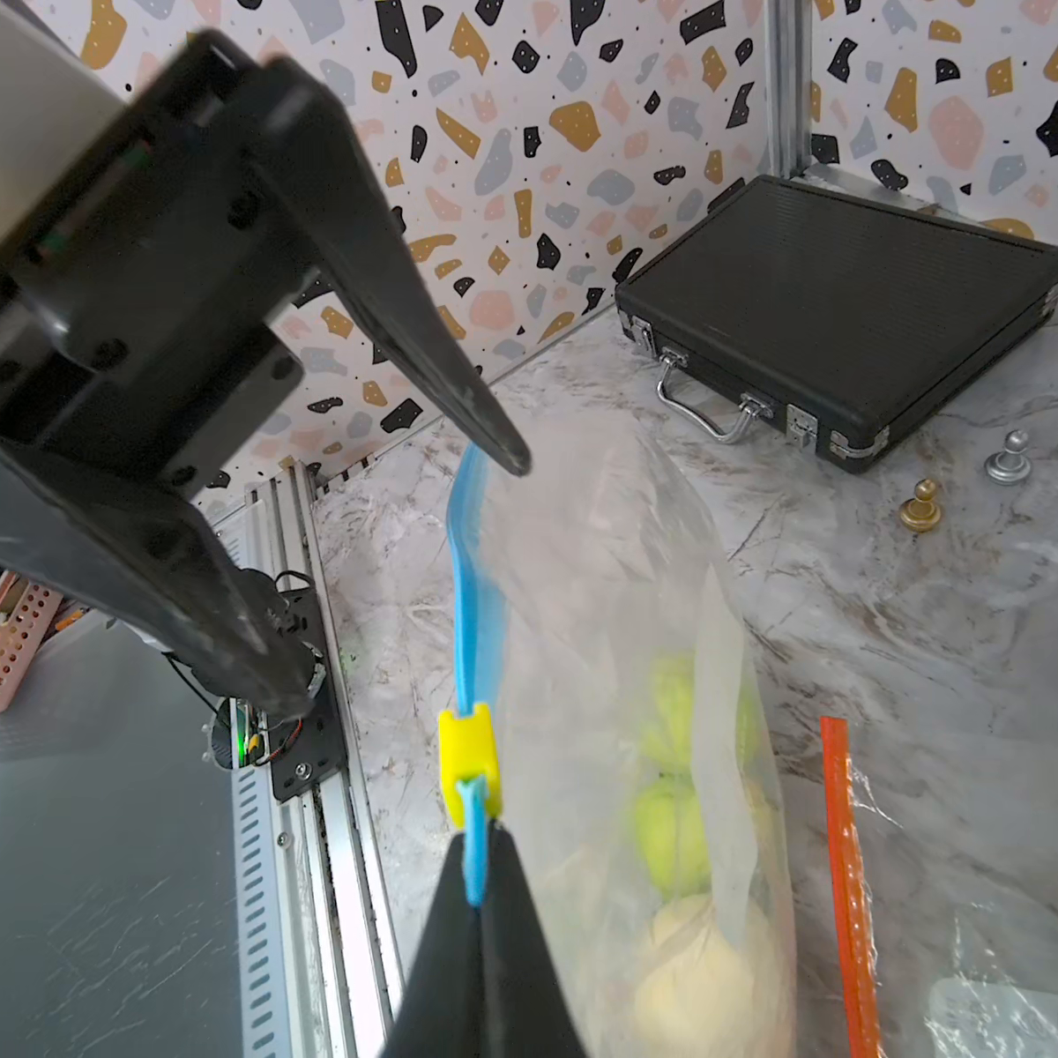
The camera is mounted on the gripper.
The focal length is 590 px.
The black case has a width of 30.2cm.
